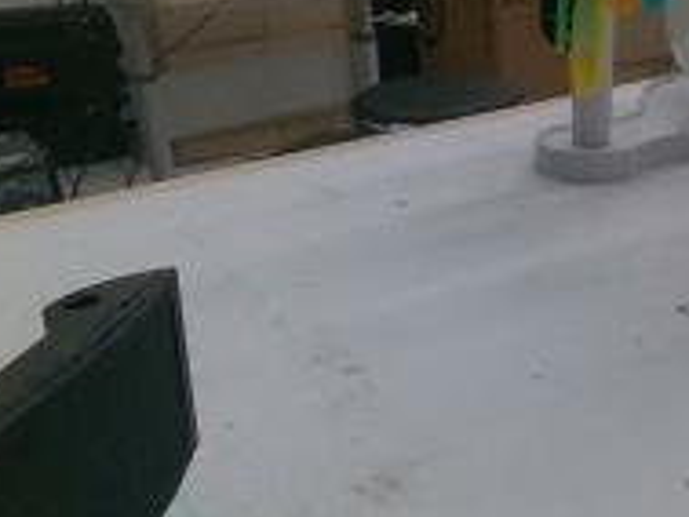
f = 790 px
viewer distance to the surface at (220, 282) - 33.1 centimeters.
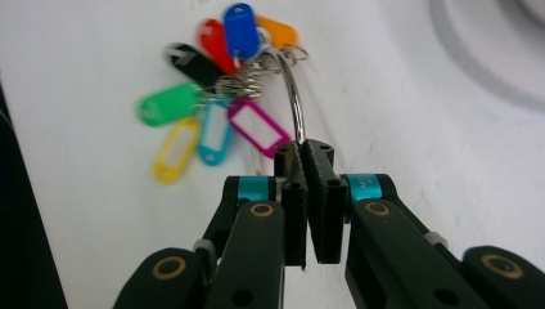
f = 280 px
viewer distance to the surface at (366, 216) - 6.7 centimeters.
